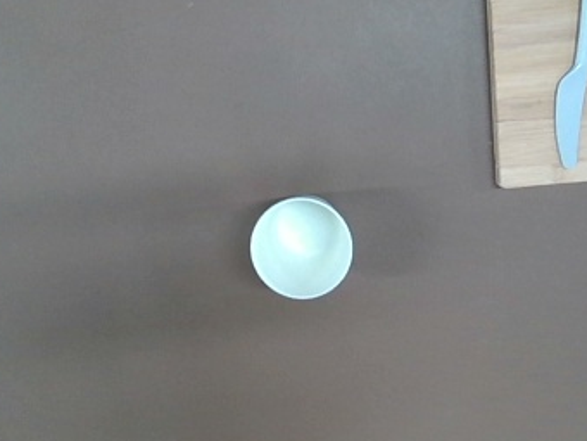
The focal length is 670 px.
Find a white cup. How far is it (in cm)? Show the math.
Position in the image: (301, 248)
Opposite edges: (251, 247), (351, 247)
Size in pixels = 351 - 251 = 100 px
Physical size ≈ 7.8 cm
Distance from the camera = focal length * physical size / size in pixels = 670 * 7.8 / 100 = 52.3 cm
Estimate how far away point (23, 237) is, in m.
0.579
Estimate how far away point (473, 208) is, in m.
0.571
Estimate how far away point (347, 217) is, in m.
0.575
